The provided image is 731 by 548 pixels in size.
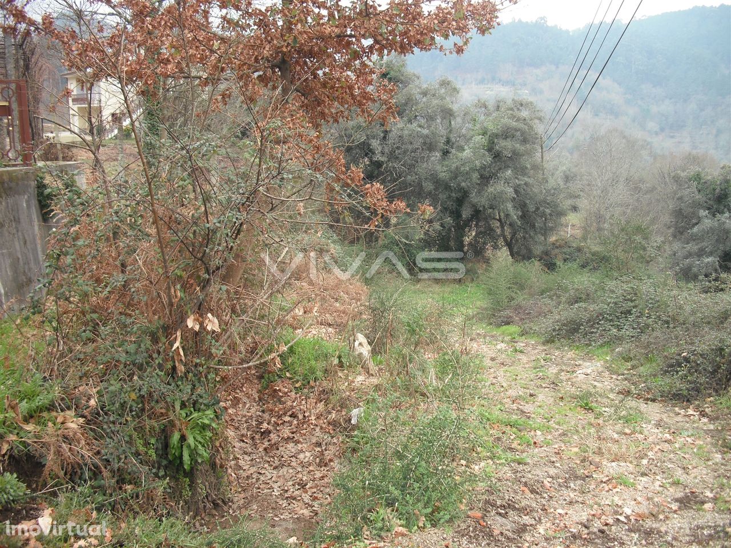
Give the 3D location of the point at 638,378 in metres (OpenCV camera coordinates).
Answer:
(3.88, 1.49, 7.39)

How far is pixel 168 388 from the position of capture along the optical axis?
13.1ft

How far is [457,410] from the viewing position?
5188 millimetres

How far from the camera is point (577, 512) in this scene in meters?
4.09

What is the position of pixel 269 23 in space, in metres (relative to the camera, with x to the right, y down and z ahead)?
(-1.19, -3.12, 6.47)

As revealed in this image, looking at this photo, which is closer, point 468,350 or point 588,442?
point 588,442

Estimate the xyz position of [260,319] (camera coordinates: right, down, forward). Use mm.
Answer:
(-1078, 473, 5344)

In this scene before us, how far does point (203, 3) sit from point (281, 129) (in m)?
3.26

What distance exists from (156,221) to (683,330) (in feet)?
24.7

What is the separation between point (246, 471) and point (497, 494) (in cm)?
252

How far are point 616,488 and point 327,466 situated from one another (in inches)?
106

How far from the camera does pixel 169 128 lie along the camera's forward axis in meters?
3.88

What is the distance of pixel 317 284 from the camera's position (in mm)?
6527

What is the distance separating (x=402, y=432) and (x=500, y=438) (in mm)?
1338

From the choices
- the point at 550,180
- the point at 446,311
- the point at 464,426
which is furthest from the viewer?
the point at 550,180

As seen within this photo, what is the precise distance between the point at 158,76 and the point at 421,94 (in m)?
14.1

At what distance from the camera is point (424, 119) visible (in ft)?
61.9

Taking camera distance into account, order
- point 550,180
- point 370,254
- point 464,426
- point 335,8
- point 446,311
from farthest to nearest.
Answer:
point 550,180, point 370,254, point 446,311, point 335,8, point 464,426

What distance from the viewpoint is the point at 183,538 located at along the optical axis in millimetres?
3617

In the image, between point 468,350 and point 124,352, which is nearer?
point 124,352

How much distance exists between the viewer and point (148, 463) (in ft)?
13.1

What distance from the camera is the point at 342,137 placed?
16.6m
